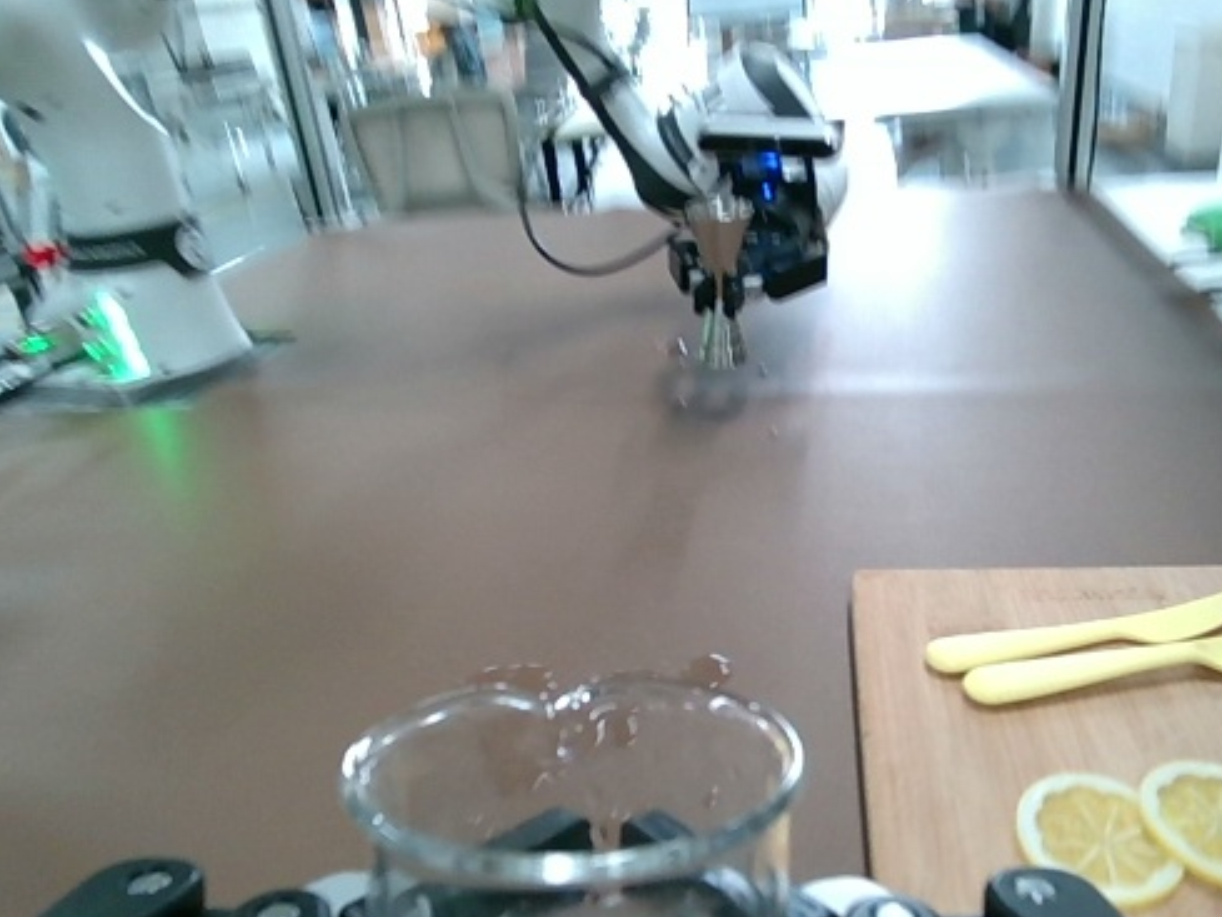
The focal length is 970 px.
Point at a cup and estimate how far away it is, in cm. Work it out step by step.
Location: (581, 893)
Endpoints: (371, 874), (785, 874)
Size in the image = 785 − 371 = 414 px
Physical size ≈ 5.1 cm
Distance = focal length × physical size ÷ size in the image = 970 × 5.1 ÷ 414 = 11.9 cm
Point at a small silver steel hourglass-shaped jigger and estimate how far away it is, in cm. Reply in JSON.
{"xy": [718, 221], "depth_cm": 74.8}
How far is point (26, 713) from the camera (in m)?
0.494
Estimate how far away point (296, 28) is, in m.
1.462
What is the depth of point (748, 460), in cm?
68.6
